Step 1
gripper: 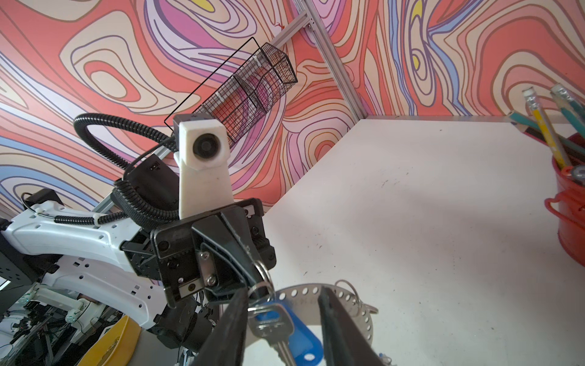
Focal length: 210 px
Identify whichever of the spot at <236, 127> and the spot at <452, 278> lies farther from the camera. the spot at <236, 127>
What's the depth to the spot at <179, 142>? approx. 0.158 m
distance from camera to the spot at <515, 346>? approx. 0.211 m
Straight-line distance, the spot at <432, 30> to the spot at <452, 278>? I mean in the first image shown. approx. 0.453 m
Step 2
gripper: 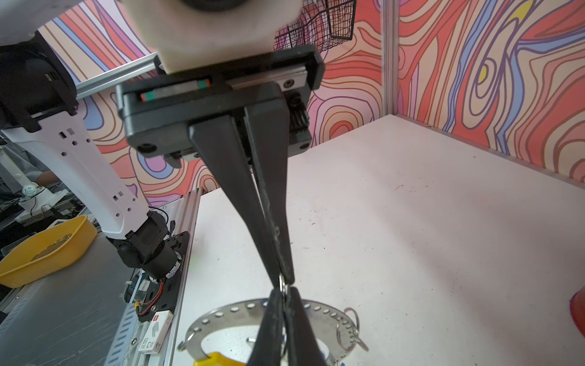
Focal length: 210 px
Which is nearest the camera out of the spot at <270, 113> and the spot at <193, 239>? the spot at <270, 113>
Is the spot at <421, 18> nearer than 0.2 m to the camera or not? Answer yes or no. no
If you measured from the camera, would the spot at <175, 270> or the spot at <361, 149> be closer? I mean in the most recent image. the spot at <175, 270>
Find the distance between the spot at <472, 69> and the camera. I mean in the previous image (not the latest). approx. 0.414 m
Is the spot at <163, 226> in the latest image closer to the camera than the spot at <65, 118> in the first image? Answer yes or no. yes
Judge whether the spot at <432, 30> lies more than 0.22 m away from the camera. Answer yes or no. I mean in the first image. yes
